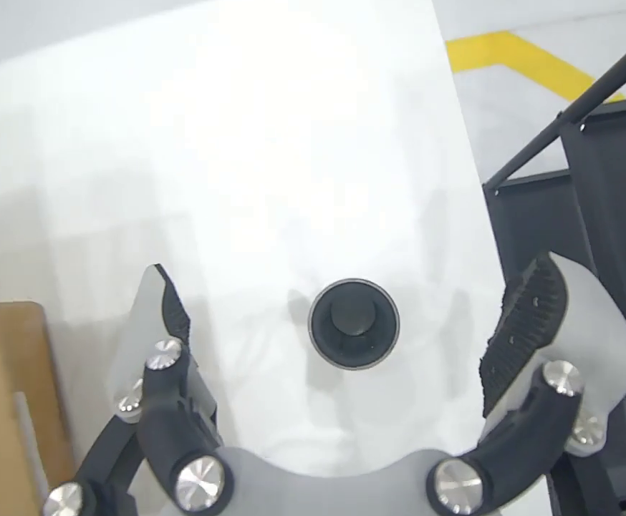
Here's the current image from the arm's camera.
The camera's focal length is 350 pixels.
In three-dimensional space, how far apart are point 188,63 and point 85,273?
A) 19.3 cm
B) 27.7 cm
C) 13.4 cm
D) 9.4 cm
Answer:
A
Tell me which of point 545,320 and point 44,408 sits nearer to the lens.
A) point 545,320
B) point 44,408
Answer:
A
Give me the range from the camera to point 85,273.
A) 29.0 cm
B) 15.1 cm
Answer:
A
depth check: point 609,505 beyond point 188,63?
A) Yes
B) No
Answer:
B
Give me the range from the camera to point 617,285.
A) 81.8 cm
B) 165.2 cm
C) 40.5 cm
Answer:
C
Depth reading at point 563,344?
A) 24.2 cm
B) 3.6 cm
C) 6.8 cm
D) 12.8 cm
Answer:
C
